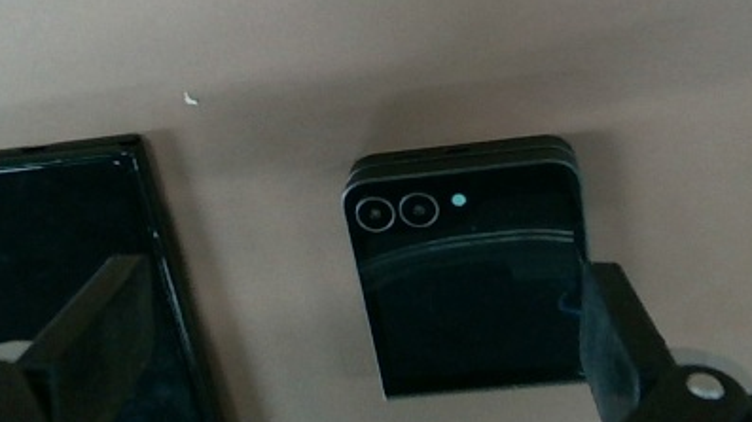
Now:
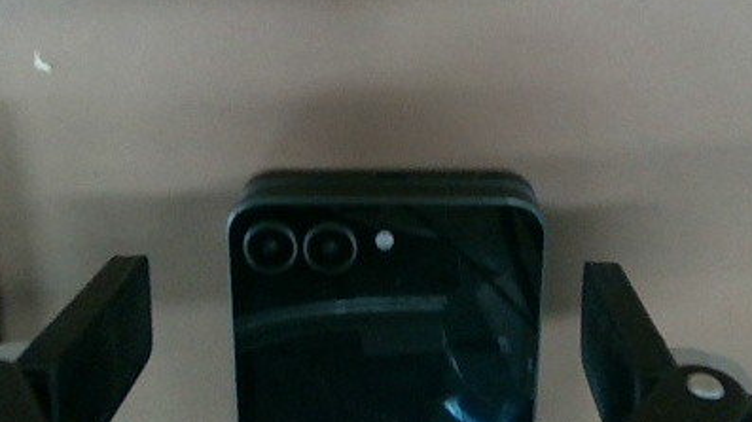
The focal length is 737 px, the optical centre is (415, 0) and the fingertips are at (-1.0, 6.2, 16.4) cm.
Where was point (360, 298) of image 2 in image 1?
[447, 238]
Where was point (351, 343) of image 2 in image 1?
[448, 275]
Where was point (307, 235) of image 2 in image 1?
[401, 202]
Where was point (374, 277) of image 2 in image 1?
[454, 225]
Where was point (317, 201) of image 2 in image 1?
[404, 177]
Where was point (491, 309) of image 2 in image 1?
[550, 237]
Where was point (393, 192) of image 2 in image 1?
[460, 162]
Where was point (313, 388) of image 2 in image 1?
[424, 309]
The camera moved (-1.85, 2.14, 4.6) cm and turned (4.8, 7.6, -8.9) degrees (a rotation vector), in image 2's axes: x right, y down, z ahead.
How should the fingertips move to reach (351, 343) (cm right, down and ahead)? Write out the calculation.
Same point in image 1: (448, 275)
Lens distortion: small
Corrected for the turn = (448, 275) rotated by (-4.8, -7.6, 8.9) degrees = (300, 344)
Parallax in x = 300 - 351 = -51 px
Pixels from centre = 300 - 415 = -115 px
Depth = (focal length · move right - pixels from centre · move ahead) / parallax = (737 · (-1.85) - (-115) · 4.6) / (-51) = (-1363.45 - (-529)) / (-51) = -834.45 / (-51) = 16.4 cm
Right of the camera = (x - centre x) · depth / focal length = (351 - 415) · 16.4 / 737 = -1.4 cm
Down from the camera = (y - centre y) · depth / focal length = (343 - 0) · 16.4 / 737 = 7.6 cm
From the fingertips = (right, down, depth) - fingertips = (-1.4, 7.6, 16.4) - (-1.0, 6.2, 16.4) = (-0.4, 1.4, 0.0) cm
Between the fingers? maybe
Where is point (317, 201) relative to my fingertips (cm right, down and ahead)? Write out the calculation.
Same point in image 1: (404, 177)
Lens distortion: small
Corrected for the turn = (404, 177) rotated by (-4.8, -7.6, 8.9) degrees = (271, 235)
Parallax in x = 271 - 317 = -46 px
Pixels from centre = 271 - 415 = -144 px
Depth = (focal length · move right - pixels from centre · move ahead) / parallax = (737 · (-1.85) - (-144) · 4.6) / (-46) = (-1363.45 - (-662.4)) / (-46) = -701.05 / (-46) = 15.2 cm
Right of the camera = (x - centre x) · depth / focal length = (317 - 415) · 15.2 / 737 = -2.0 cm
Down from the camera = (y - centre y) · depth / focal length = (201 - 0) · 15.2 / 737 = 4.1 cm
From the fingertips = (right, down, depth) - fingertips = (-2.0, 4.1, 15.2) - (-1.0, 6.2, 16.4) = (-1.0, -2.1, -1.2) cm
Between the fingers? no
